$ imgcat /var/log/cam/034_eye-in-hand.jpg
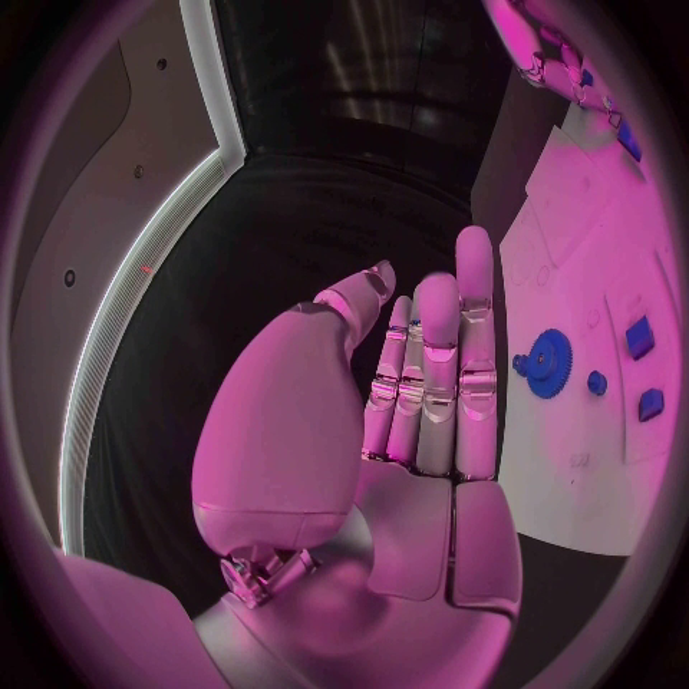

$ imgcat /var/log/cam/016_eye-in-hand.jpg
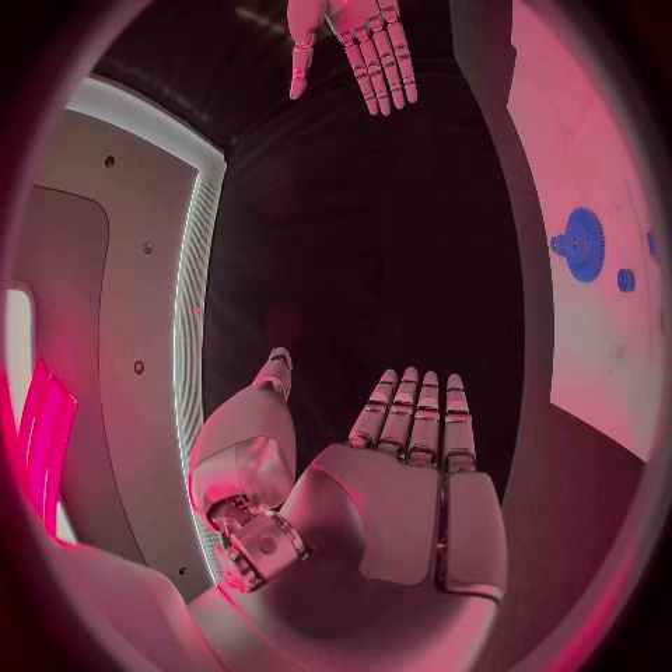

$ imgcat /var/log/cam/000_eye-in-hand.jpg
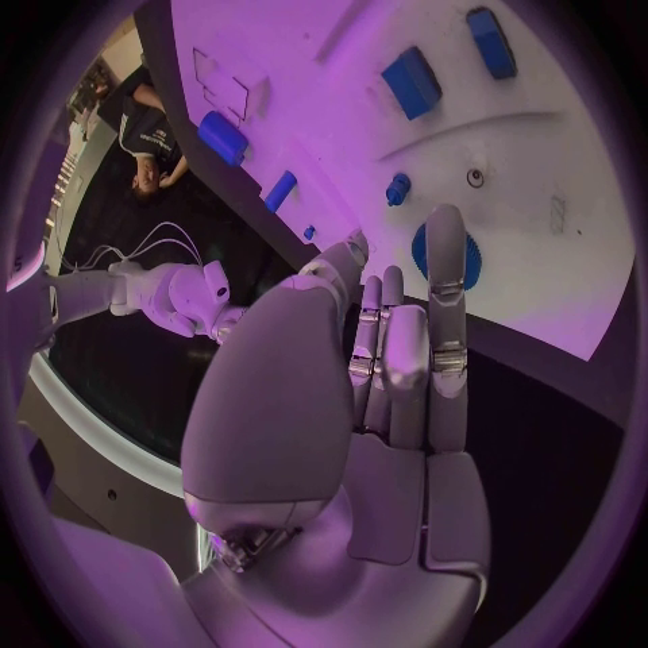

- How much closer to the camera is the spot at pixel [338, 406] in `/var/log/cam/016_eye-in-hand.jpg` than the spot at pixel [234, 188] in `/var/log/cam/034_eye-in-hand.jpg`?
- 396 millimetres
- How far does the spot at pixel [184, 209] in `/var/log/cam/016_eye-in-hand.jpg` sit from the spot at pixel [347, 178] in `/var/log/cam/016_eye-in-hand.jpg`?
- about 1171 millimetres
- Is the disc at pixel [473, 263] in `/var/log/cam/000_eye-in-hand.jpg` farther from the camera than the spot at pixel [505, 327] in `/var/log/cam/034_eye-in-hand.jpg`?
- no
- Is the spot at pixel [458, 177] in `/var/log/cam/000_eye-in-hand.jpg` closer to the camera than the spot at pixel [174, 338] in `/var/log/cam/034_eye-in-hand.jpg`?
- yes
